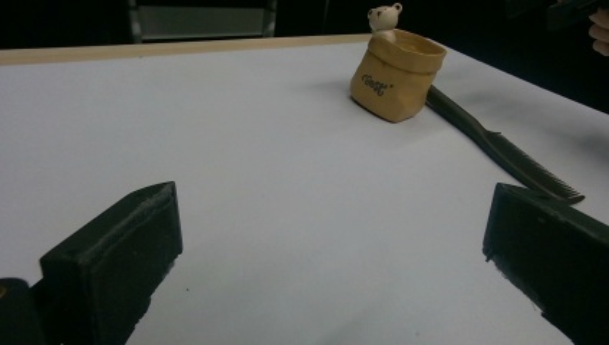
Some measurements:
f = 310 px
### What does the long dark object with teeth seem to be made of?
Plastic, by the look of it

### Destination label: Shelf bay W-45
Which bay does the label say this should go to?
W-45

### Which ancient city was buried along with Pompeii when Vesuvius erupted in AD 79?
Herculaneum

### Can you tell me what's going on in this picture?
A gripper's two dark jaws are open over a white tabletop, with a small tan sack-shaped container with a bear on it and a dark comb lying further back.

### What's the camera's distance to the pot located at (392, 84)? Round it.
31 cm

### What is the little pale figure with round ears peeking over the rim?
A small bear figurine

